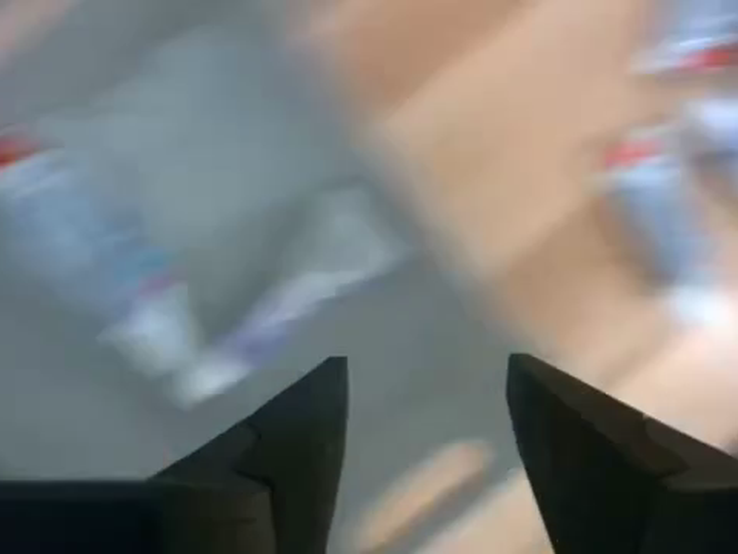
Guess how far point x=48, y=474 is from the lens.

Roughly 21.3 cm.

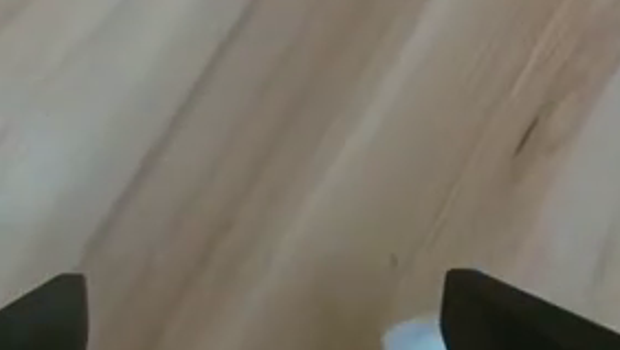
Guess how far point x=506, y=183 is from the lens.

Roughly 16.4 cm.

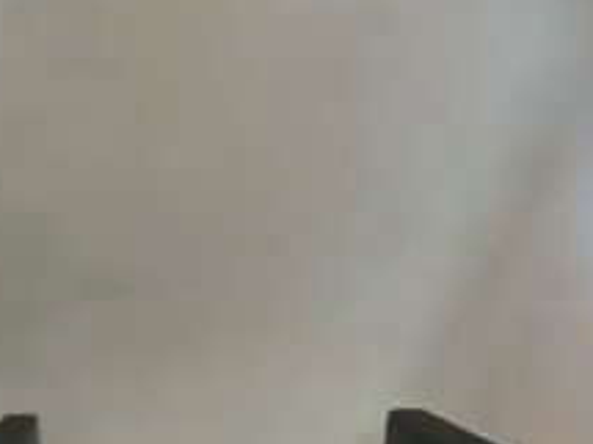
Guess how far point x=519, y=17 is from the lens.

Roughly 12.4 cm.

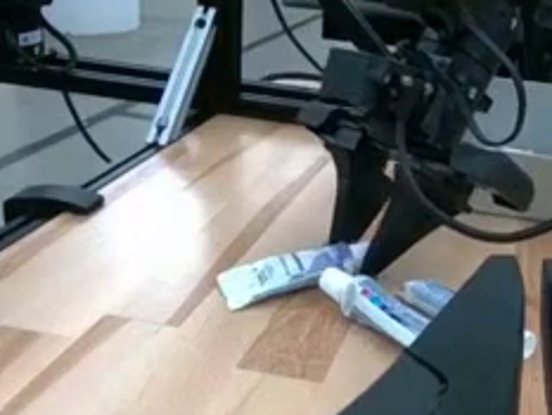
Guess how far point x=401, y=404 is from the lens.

Roughly 6.5 cm.

